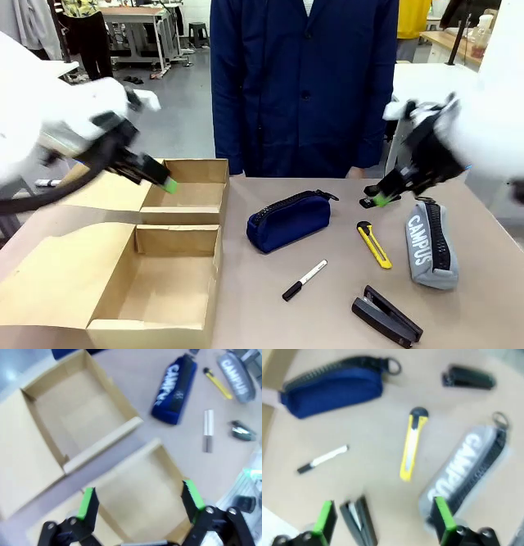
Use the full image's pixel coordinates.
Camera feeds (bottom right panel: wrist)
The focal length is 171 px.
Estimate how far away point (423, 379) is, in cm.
32.2
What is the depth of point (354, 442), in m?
0.354
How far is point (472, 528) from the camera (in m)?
0.319
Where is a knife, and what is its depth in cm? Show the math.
Position in the image: (412, 449)
Endpoints: (401, 478), (421, 407)
Size in pixels = √((421 - 401)² + (478 - 407)²) = 74 px
Real size ≈ 14.6 cm
Distance = focal length × real size / size in pixels = 171 × 14.6 / 74 = 33.7 cm
